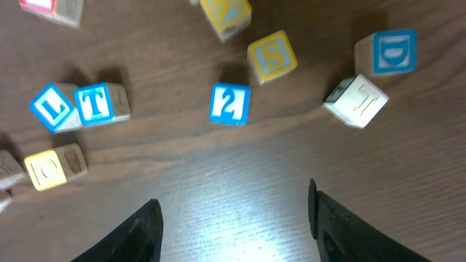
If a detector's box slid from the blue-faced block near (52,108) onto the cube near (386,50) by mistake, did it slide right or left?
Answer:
right
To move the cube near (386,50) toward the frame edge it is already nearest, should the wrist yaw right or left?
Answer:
left
